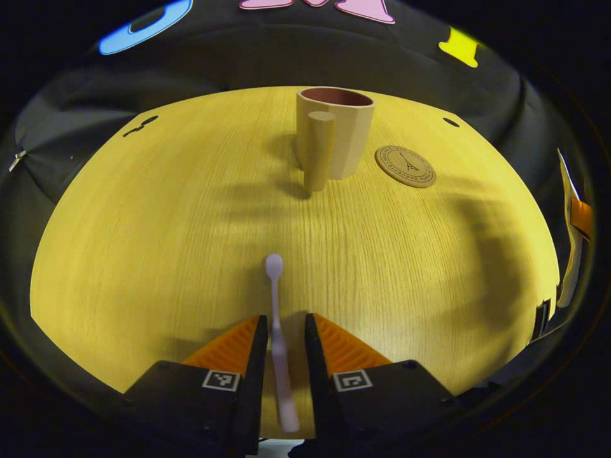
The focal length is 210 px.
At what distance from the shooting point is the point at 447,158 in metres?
0.273

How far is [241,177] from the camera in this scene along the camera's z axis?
21.7 centimetres

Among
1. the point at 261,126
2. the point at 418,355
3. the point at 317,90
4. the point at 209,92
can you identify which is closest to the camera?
the point at 418,355

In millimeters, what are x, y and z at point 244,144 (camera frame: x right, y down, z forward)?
(-82, -137, 254)

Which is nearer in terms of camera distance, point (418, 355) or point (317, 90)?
point (418, 355)

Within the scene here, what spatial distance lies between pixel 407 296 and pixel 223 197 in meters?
0.210

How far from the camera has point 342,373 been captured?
0.216ft

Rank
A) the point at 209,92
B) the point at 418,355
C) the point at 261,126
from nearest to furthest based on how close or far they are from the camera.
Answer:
the point at 418,355 < the point at 261,126 < the point at 209,92

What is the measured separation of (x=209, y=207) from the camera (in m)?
0.192

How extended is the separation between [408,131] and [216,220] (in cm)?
37.0

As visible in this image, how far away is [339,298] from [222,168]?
0.681 feet

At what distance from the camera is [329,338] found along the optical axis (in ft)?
0.349

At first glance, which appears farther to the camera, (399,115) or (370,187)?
(399,115)

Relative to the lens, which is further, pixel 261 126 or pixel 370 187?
pixel 261 126

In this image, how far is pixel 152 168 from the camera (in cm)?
22.6

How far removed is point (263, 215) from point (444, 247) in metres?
0.193

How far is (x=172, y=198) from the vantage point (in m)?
0.196

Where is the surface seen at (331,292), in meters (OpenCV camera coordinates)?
(0.022, 0.057, 0.154)

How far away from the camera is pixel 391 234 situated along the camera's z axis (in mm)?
186

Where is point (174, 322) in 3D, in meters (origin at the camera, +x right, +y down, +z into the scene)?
(-0.108, 0.090, 0.128)

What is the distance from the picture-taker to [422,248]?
0.179 m

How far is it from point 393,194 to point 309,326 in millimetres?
178

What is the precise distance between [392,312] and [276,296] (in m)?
0.097
